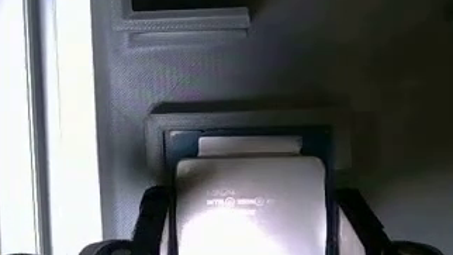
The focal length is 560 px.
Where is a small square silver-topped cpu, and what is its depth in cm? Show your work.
Position in the image: (249, 212)
Edge pixels: (176, 229), (325, 229)
Size in the image = 325 − 176 = 149 px
Real size ≈ 4.1 cm
Depth = focal length × real size / size in the image = 560 × 4.1 / 149 = 15.4 cm
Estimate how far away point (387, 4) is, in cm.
16.4
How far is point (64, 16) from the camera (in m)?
0.174
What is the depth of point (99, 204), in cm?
17.5
